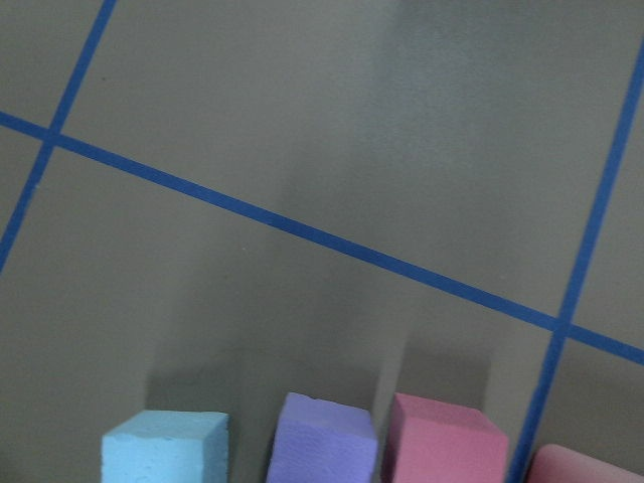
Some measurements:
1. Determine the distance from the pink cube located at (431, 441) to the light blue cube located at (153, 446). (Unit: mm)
146 mm
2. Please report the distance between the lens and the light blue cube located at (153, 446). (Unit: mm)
238 mm
